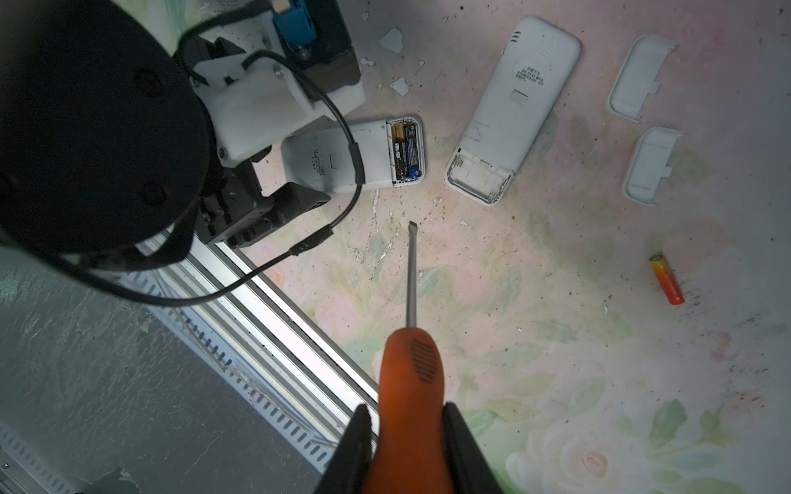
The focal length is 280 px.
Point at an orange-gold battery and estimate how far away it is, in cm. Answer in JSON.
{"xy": [667, 280], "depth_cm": 23.9}
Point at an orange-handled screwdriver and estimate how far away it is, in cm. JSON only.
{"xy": [410, 368], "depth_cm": 8.8}
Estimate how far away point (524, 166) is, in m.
0.248
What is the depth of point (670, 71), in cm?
22.0
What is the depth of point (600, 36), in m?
0.223
